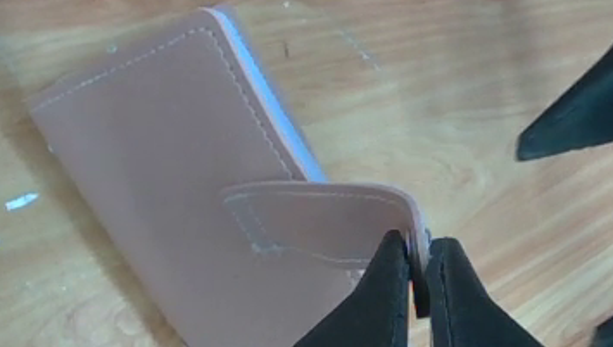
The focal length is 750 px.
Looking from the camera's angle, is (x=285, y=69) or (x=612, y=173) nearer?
(x=285, y=69)

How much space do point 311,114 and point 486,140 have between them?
0.098 m

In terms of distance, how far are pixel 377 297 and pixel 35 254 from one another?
0.151 meters

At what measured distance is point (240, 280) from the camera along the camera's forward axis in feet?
0.722

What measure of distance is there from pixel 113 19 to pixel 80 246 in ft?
0.235

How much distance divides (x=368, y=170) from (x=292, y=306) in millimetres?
98

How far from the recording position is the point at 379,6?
1.015ft

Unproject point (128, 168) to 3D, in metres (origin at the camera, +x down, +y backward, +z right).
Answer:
(-0.002, -0.221, -0.049)

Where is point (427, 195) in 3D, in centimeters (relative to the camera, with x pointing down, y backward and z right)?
(1.0, -31.9, 5.3)

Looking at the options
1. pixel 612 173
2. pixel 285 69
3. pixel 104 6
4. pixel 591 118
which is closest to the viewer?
pixel 591 118

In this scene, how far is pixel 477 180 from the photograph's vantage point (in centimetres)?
33.7

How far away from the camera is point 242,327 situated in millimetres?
225

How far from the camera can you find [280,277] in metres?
0.214

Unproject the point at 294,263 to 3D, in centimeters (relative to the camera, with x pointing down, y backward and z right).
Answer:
(2.5, -21.1, -0.2)

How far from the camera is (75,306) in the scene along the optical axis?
0.781 ft

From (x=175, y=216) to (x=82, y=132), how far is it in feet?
0.116

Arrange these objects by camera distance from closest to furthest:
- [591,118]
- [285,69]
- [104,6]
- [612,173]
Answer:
[591,118]
[104,6]
[285,69]
[612,173]

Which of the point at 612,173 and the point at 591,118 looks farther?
the point at 612,173

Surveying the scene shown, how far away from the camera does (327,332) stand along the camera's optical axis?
0.317ft

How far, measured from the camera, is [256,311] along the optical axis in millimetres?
221

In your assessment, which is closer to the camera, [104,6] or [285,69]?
[104,6]

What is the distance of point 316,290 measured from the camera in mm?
211

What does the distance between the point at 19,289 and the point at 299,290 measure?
8.1cm
